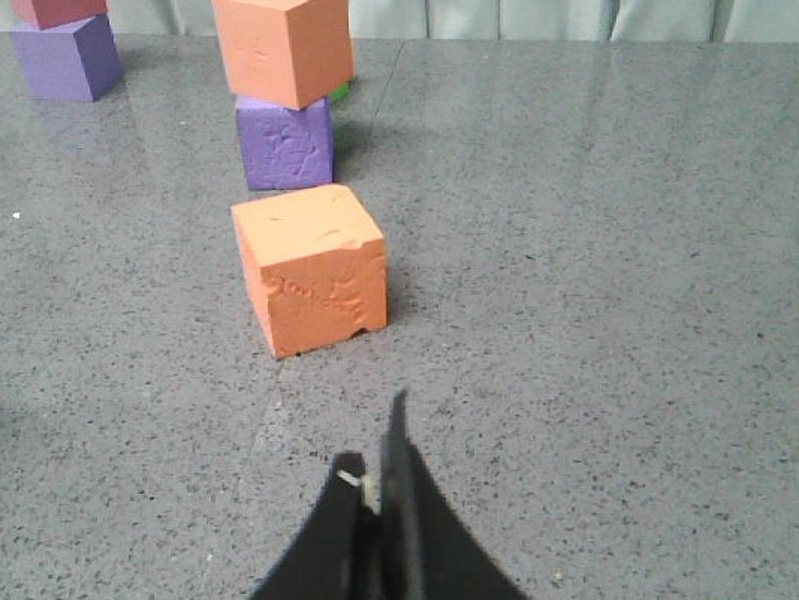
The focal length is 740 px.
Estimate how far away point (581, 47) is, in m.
0.686
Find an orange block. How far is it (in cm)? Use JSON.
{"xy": [311, 243], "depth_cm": 35.2}
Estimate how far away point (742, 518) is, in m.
0.293
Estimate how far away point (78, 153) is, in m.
0.565
